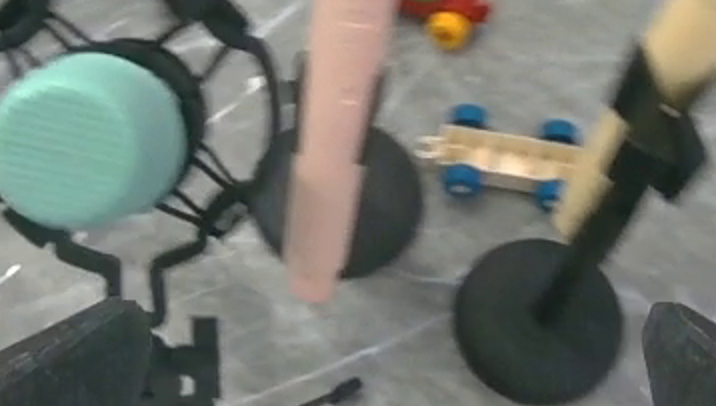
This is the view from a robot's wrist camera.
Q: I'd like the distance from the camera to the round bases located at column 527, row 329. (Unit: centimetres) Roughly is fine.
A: The round bases located at column 527, row 329 sits about 53 centimetres away.
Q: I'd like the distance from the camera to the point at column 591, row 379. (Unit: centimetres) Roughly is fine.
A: The point at column 591, row 379 sits about 52 centimetres away.
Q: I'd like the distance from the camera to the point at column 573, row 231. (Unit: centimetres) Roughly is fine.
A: The point at column 573, row 231 sits about 46 centimetres away.
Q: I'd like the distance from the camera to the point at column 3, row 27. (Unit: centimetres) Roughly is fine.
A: The point at column 3, row 27 sits about 27 centimetres away.
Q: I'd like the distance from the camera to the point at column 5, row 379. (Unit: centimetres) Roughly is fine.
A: The point at column 5, row 379 sits about 11 centimetres away.
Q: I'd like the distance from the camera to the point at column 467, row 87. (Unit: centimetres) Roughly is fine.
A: The point at column 467, row 87 sits about 64 centimetres away.
